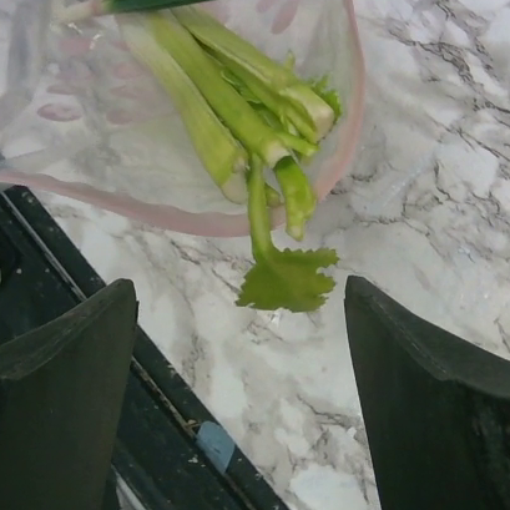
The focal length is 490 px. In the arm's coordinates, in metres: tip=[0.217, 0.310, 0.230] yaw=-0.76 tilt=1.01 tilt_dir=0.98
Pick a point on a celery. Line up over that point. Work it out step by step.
Celery: at (223, 157)
Where the gripper would land: (263, 286)
Offset right in the image ≈ -0.017 m
Offset up in the image ≈ 0.051 m
Image right, in the arm's axes = (cos(yaw), sin(yaw)) = (cos(-0.76), sin(-0.76)) = (0.725, -0.689)
Image up, in the arm's axes = (-sin(yaw), cos(yaw)) = (0.689, 0.725)
Move = offset right * image right + offset up * image up = -0.017 * (0.725, -0.689) + 0.051 * (0.689, 0.725) = (0.023, 0.049) m
Goal = tip + move = (0.217, 0.310) + (0.023, 0.049) = (0.240, 0.359) m
Distance to move = sqrt(0.023^2 + 0.049^2) = 0.054 m
Lined up already (within 0.02 m)? 0.054 >= 0.02, so no
